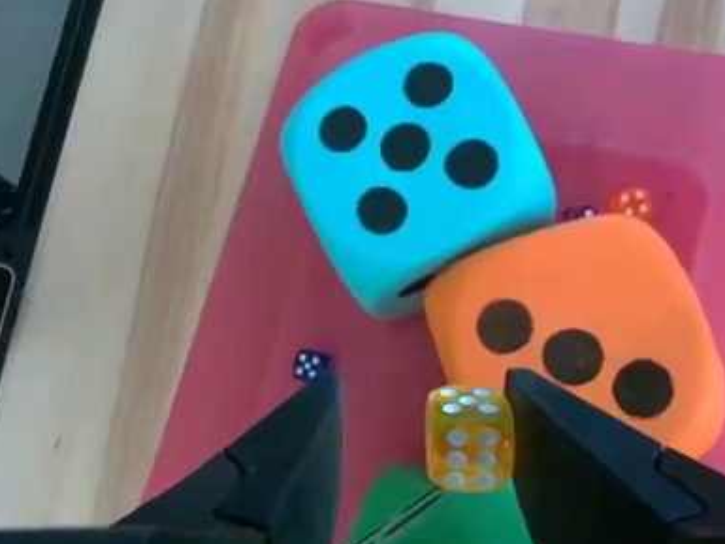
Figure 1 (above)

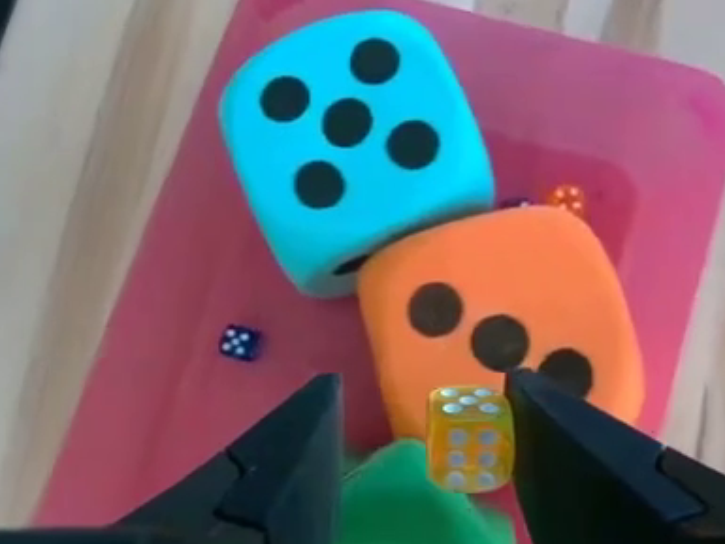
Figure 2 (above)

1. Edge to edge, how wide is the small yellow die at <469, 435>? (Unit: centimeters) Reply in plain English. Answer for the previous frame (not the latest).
About 1.4 cm across.
